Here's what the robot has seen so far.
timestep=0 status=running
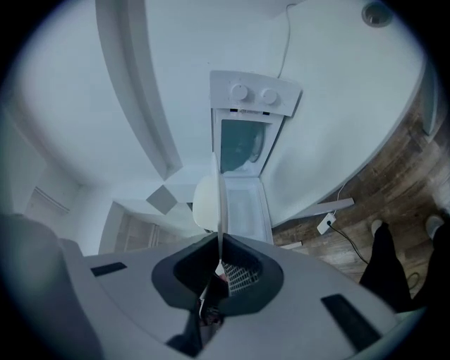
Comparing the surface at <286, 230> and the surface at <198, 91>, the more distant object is the surface at <286, 230>.
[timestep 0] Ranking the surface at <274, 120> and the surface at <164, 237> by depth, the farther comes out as the surface at <164, 237>.
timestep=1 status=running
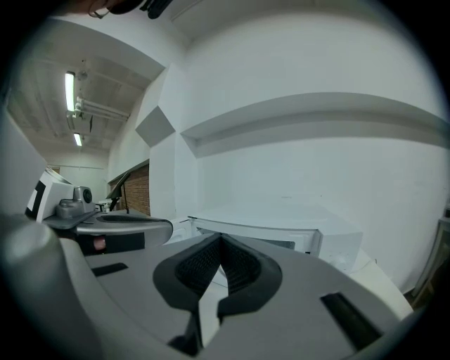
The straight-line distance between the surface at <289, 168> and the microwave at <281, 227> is 37 cm.
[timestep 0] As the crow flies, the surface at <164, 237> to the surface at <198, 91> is 369 cm.
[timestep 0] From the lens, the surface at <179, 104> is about 51 cm away.
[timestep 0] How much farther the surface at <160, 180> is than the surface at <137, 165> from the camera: 16 cm.
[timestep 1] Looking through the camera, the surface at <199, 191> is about 74 cm away.
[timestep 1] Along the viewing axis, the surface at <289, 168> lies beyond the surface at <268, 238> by 26 cm.
